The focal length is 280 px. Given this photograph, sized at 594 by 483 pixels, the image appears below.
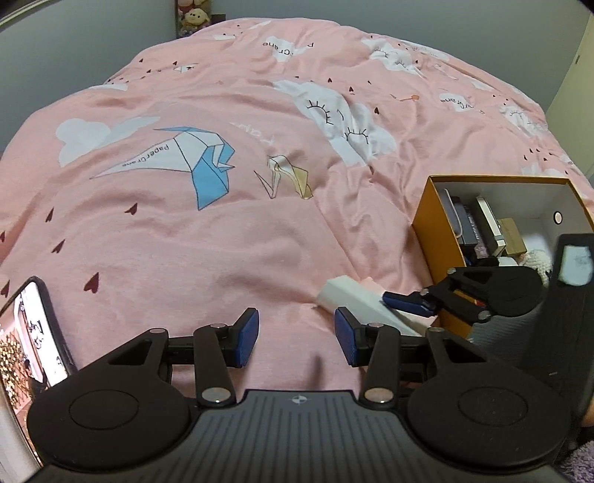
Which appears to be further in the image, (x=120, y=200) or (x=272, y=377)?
(x=120, y=200)

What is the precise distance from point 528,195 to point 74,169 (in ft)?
1.958

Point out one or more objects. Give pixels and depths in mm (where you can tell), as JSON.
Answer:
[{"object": "orange container", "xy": [438, 230], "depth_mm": 296}, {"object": "phone", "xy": [35, 334]}, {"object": "bedspread", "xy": [222, 230], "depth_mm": 214}]

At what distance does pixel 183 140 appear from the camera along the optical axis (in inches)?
9.49

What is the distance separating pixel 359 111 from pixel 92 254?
0.469 metres

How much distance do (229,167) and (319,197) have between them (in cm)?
13.8

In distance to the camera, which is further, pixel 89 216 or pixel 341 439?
pixel 89 216

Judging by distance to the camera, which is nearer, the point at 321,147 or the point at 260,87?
the point at 321,147

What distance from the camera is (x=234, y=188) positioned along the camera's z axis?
24.5cm

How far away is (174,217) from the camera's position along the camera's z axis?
0.202 meters

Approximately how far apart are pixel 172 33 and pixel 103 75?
0.814 m

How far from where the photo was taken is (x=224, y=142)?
0.268 m

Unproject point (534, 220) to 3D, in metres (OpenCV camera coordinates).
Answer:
(0.437, -0.052, 0.374)

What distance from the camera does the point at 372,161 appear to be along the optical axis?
0.416 m

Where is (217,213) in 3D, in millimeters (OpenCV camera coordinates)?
(-67, -29, 222)

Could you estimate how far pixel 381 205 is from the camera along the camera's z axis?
368 millimetres

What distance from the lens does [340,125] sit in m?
0.449

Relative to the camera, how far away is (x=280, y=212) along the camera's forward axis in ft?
0.877
